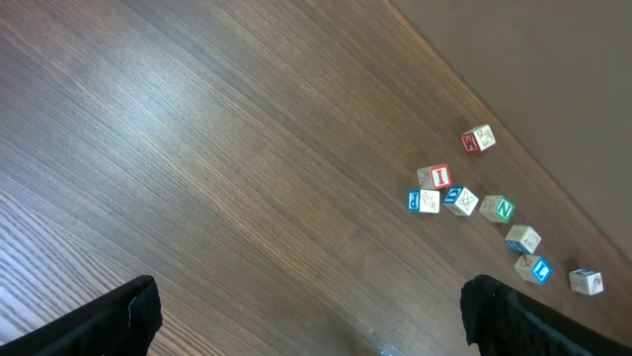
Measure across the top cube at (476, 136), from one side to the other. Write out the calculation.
Physical size ~ 3.4 cm
Edge pixels: (473, 128), (482, 150)
Size in pixels = sqrt((482 - 473)**2 + (150 - 128)**2) = 24 px
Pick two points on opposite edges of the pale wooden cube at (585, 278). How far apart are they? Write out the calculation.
Physical size ~ 3.7 cm
Edge pixels: (584, 269), (588, 293)
Size in pixels = sqrt((588 - 584)**2 + (293 - 269)**2) = 24 px
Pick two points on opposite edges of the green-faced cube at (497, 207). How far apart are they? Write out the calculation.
Physical size ~ 4.0 cm
Edge pixels: (491, 221), (503, 197)
Size in pixels = sqrt((503 - 491)**2 + (221 - 197)**2) = 27 px
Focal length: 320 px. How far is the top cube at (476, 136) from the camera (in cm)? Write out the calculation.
Distance from the camera = focal length * physical size / size in pixels = 320 * 3.4 / 24 = 45.3 cm
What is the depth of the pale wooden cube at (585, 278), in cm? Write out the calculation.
Distance from the camera = focal length * physical size / size in pixels = 320 * 3.7 / 24 = 49.3 cm
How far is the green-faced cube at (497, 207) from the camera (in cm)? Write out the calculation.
Distance from the camera = focal length * physical size / size in pixels = 320 * 4.0 / 27 = 47.4 cm
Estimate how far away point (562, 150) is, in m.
0.486
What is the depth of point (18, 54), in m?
0.345
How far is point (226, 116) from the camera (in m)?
0.398
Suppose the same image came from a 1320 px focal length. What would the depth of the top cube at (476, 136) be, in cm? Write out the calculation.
Distance from the camera = focal length * physical size / size in pixels = 1320 * 3.4 / 24 = 187.0 cm
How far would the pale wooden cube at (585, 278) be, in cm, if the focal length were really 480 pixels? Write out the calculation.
Distance from the camera = focal length * physical size / size in pixels = 480 * 3.7 / 24 = 74.0 cm
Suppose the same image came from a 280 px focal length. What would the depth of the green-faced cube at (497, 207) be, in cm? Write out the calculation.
Distance from the camera = focal length * physical size / size in pixels = 280 * 4.0 / 27 = 41.5 cm
